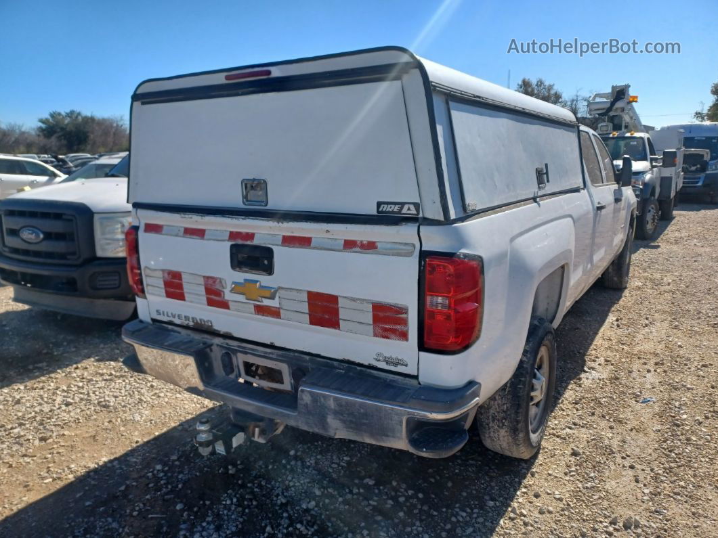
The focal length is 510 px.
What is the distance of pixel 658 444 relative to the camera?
3.33 metres

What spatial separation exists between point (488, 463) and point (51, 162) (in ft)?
98.1

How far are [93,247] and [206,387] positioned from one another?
8.92 ft

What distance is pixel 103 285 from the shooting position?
4.78 meters

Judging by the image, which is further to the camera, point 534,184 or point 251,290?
point 534,184

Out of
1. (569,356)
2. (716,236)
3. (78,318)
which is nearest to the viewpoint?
(569,356)

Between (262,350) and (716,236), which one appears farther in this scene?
(716,236)

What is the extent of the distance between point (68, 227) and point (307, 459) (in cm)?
325

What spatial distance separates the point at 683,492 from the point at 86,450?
3586 millimetres

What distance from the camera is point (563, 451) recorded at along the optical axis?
328 centimetres

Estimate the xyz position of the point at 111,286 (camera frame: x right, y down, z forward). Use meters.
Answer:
(-2.31, 0.16, 4.80)

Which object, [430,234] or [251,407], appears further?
[251,407]

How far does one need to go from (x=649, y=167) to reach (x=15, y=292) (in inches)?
426

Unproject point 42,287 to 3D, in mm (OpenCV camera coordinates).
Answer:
(-3022, 181, 4906)

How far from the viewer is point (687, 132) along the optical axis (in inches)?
712

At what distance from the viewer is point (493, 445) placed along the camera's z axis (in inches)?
115

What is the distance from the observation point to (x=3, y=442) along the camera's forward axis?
11.1 feet

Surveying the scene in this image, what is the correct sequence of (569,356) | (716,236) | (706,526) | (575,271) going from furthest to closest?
(716,236)
(569,356)
(575,271)
(706,526)

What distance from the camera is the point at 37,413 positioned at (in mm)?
3717

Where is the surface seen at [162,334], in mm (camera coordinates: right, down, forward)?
(-1168, 391, 3063)

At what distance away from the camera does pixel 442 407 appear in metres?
2.14

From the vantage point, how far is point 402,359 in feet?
7.59

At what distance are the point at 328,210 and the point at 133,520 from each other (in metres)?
1.90
